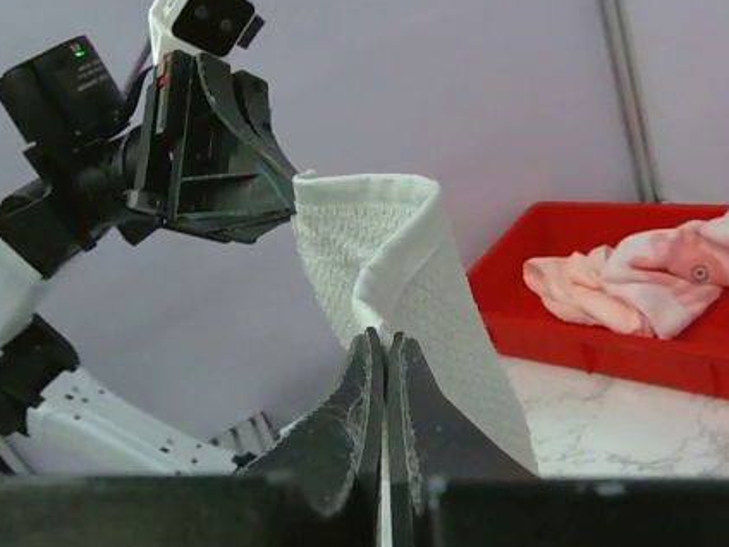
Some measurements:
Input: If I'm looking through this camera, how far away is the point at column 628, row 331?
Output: 790 mm
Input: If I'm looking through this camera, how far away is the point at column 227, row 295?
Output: 924 mm
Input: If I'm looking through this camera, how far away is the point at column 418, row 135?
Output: 944 mm
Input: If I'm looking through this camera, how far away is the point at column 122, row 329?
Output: 887 mm
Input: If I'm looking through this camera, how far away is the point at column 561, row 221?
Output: 1019 mm
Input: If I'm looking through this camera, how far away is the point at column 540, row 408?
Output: 780 mm
